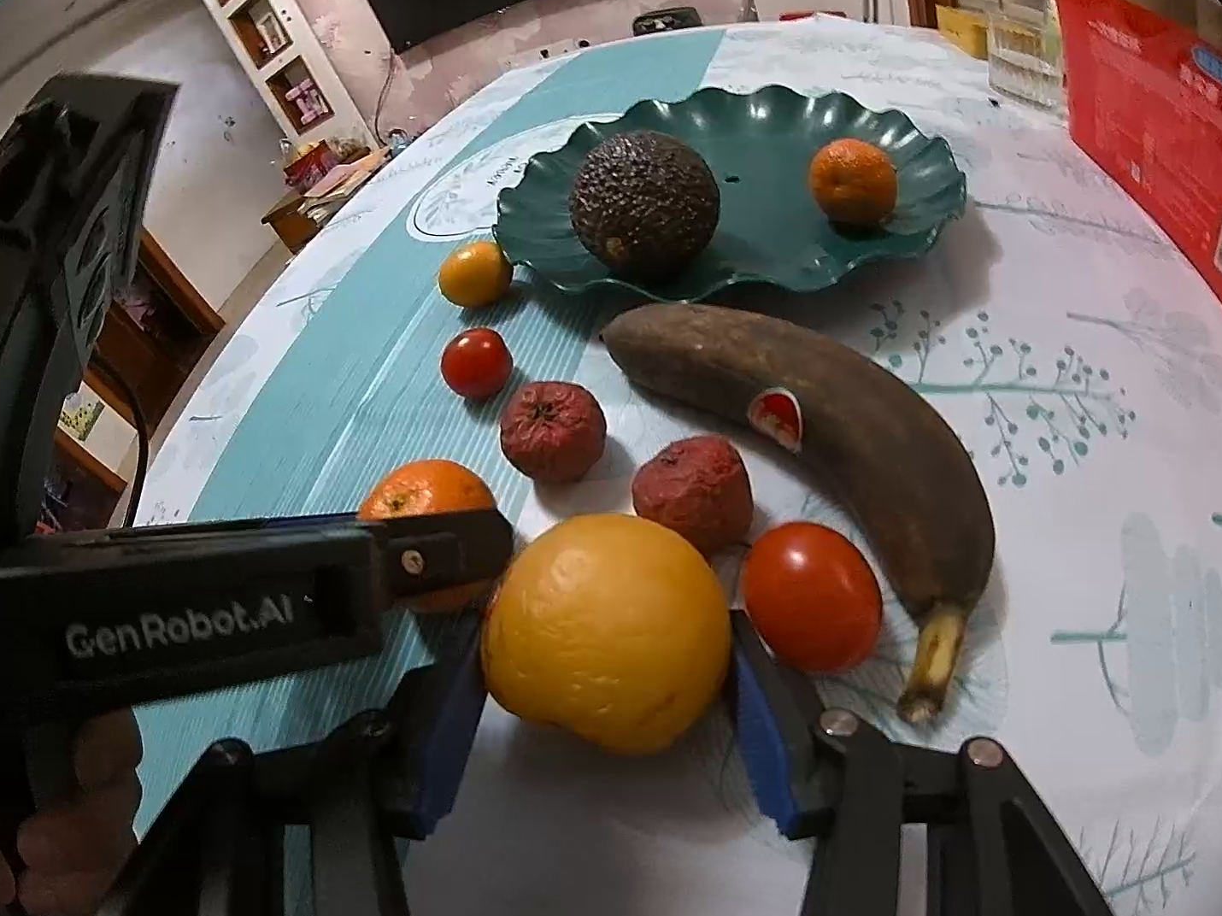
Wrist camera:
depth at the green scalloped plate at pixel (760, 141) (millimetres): 258
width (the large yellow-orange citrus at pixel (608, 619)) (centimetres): 4.8
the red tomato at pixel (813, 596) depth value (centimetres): 10.1
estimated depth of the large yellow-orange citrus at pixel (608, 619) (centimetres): 9.1
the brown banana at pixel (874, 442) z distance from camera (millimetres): 113
